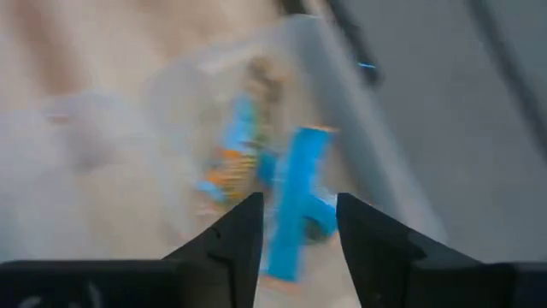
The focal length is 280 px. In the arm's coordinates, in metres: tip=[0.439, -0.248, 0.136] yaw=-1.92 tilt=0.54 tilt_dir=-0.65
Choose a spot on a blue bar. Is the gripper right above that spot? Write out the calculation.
Blue bar: pixel (294, 201)
Spot straight below the gripper: (257, 199)
Gap right in the picture ≈ 0.022 m
Gap up in the picture ≈ -0.001 m
Picture right, in the arm's axes = (cos(yaw), sin(yaw)) = (cos(-1.92), sin(-1.92)) = (-0.342, -0.940)
Picture up, in the arm's axes = (-sin(yaw), cos(yaw)) = (0.940, -0.342)
Move = gap right * picture right + gap up * picture up = 0.022 * (-0.342, -0.940) + (-0.001) * (0.940, -0.342) = (-0.008, -0.020) m
New position = tip + move = (0.439, -0.248) + (-0.008, -0.020) = (0.431, -0.268) m
Length of the move = sqrt((-0.008)^2 + (-0.020)^2) = 0.022 m
Lined up (within 0.02 m)? 0.022 >= 0.02, so no
